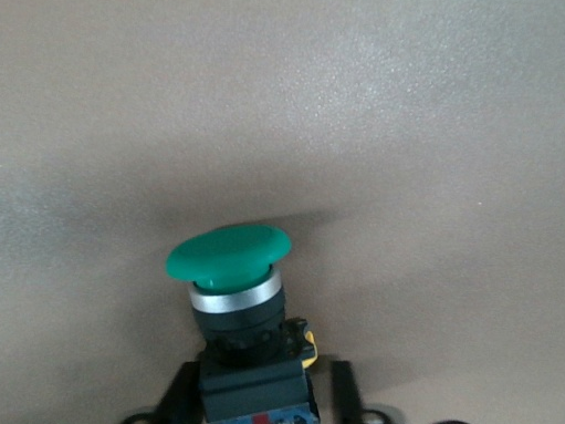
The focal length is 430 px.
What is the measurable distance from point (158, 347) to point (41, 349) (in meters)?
0.042

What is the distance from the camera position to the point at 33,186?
14.5cm

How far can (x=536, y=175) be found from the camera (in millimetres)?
146

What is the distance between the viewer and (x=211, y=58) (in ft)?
0.455

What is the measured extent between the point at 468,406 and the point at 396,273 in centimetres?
6.2

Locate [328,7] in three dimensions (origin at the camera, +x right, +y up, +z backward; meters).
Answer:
(0.015, 0.065, -0.137)

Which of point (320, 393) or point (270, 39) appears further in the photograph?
point (320, 393)

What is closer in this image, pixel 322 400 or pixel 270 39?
pixel 270 39

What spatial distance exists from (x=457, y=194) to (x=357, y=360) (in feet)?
0.229

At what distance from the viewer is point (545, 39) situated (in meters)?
0.139

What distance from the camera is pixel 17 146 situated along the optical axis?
14.3cm

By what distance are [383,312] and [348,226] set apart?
3.5 centimetres

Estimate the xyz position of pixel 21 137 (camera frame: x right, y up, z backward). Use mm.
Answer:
(-85, 24, -142)

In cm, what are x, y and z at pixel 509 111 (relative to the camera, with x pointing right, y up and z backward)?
(7.6, 3.4, -14.2)

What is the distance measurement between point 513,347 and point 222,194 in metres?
0.121

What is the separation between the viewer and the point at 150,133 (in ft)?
0.467

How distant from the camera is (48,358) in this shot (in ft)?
0.506

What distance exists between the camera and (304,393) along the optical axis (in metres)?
0.131

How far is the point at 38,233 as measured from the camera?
0.147m

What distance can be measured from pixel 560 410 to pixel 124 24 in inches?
8.25
